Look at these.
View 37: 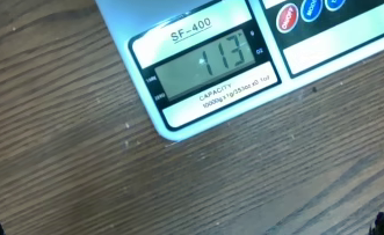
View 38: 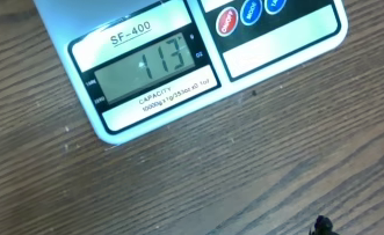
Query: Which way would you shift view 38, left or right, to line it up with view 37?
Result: right
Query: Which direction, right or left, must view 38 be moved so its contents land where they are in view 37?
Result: right
